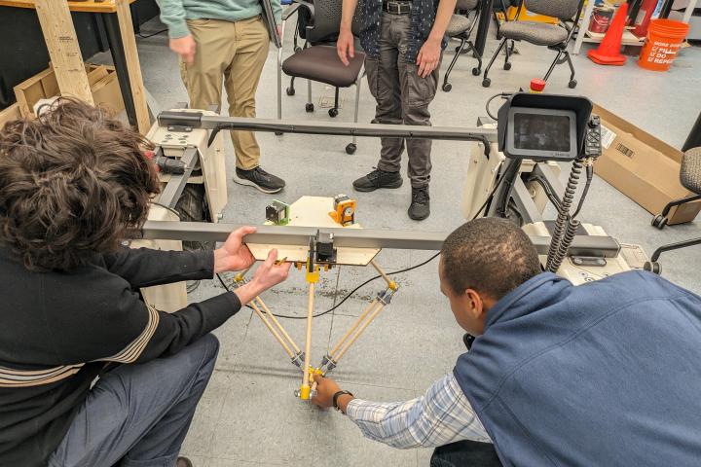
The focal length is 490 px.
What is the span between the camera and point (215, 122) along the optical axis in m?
1.89

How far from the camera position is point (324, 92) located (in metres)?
3.91

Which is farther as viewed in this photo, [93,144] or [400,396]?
[400,396]

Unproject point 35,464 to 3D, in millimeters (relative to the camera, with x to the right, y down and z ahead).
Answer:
(-636, 467, 995)

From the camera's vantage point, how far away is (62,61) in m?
2.41

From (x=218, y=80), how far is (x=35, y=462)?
1.74 meters

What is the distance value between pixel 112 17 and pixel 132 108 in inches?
19.2

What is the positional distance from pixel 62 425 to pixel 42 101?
1.76 meters

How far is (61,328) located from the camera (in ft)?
2.94

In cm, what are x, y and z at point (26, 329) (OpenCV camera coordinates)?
(-58, 17, 88)

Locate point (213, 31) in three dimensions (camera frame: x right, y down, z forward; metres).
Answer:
(-0.59, -0.87, 2.12)

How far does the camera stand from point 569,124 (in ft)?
4.17

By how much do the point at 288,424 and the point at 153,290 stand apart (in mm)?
614

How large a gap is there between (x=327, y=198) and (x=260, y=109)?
6.72 feet

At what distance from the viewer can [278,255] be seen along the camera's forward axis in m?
1.42

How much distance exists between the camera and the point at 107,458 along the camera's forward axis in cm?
107

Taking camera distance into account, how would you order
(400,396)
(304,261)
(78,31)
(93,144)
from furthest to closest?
(78,31) > (400,396) > (304,261) > (93,144)

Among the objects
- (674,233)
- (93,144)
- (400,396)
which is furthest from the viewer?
(674,233)

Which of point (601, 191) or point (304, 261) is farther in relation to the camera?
point (601, 191)

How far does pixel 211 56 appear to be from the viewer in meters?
2.17

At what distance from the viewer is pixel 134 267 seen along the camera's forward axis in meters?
1.24

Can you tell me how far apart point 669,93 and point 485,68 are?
1.55 metres
